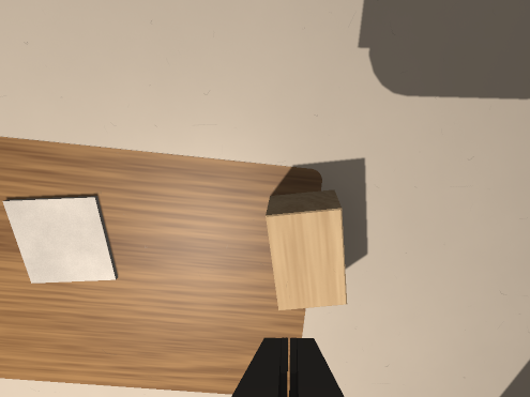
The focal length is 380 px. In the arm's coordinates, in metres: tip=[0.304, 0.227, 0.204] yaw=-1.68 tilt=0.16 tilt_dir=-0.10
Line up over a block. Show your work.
Block: at (307, 249)
Going straight down, the gripper lands at: (291, 233)
Error right in the picture ≈ 0.010 m
Error up in the picture ≈ -0.010 m
Picture right, in the arm's axes = (cos(yaw), sin(yaw)) = (cos(-1.68), sin(-1.68)) = (-0.109, -0.994)
Picture up, in the arm's axes = (-sin(yaw), cos(yaw)) = (0.994, -0.109)
Move = error right × picture right + error up × picture up = 0.010 × (-0.109, -0.994) + (-0.010) × (0.994, -0.109) = (-0.011, -0.009) m
New position = tip + move = (0.304, 0.227) + (-0.011, -0.009) = (0.293, 0.218) m
Distance to move = √((-0.011)² + (-0.009)²) = 0.014 m
Lined up before the move (within 0.02 m)? 0.014 < 0.02, so yes
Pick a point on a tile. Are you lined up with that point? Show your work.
Tile: at (62, 239)
Going straight down, the gripper lands at: (291, 233)
Error right in the picture ≈ -0.162 m
Error up in the picture ≈ -0.023 m
Picture right, in the arm's axes = (cos(yaw), sin(yaw)) = (cos(-1.68), sin(-1.68)) = (-0.109, -0.994)
Picture up, in the arm's axes = (-sin(yaw), cos(yaw)) = (0.994, -0.109)
Move = error right × picture right + error up × picture up = -0.162 × (-0.109, -0.994) + (-0.023) × (0.994, -0.109) = (-0.005, 0.164) m
New position = tip + move = (0.304, 0.227) + (-0.005, 0.164) = (0.299, 0.391) m
Distance to move = √((-0.005)² + 0.164²) = 0.164 m
Lined up (within 0.02 m)? 0.164 ≥ 0.02, so no
